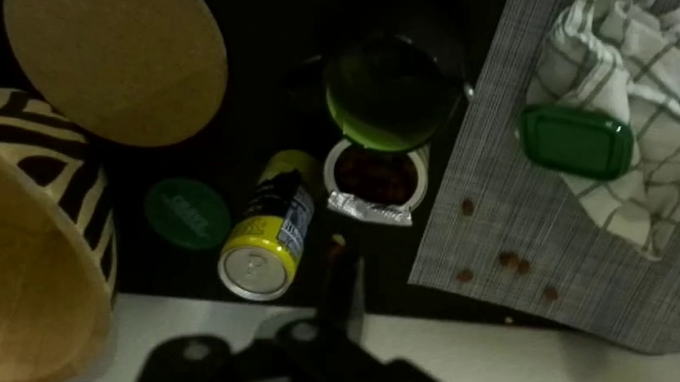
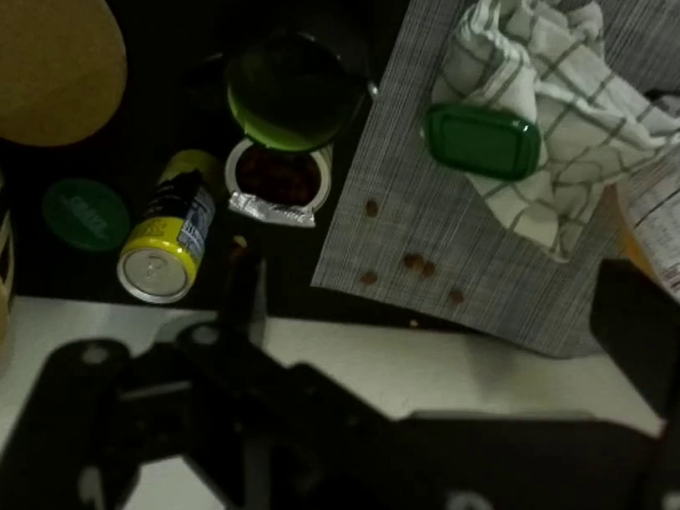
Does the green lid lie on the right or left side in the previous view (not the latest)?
left
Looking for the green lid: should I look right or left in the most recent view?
left
